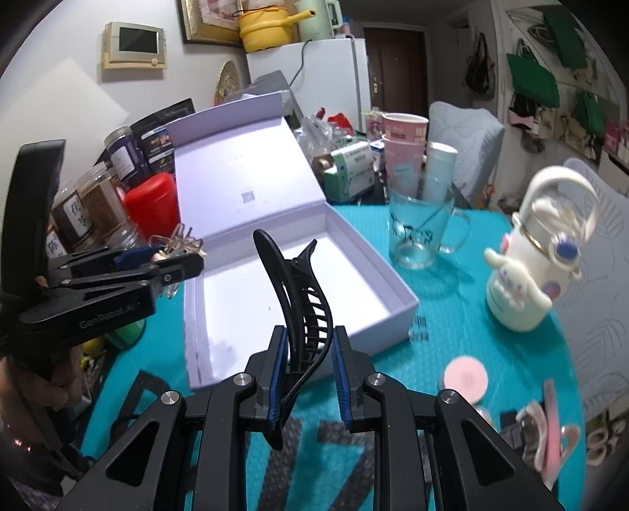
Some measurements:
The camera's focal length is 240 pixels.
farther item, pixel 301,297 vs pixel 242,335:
pixel 242,335
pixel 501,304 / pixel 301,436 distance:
253mm
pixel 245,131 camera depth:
392mm
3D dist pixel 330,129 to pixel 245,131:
193mm
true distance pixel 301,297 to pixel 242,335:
170mm
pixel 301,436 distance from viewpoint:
181mm
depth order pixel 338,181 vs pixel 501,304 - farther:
pixel 338,181
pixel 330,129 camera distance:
476mm
